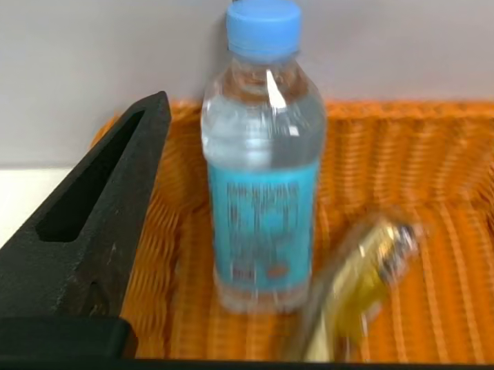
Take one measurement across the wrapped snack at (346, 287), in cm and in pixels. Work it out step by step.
Real size ≈ 4.3 cm
Opposite edges: (319, 272), (379, 307)
Size in pixels = √((379 − 319)² + (307 − 272)²) = 69 px
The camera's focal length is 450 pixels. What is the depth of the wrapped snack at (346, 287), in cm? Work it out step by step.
Depth = focal length × real size ÷ size in pixels = 450 × 4.3 ÷ 69 = 28.0 cm
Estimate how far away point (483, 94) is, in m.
0.311
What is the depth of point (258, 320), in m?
0.283
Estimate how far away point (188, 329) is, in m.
0.277
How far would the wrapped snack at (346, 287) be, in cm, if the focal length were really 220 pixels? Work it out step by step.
Depth = focal length × real size ÷ size in pixels = 220 × 4.3 ÷ 69 = 13.7 cm
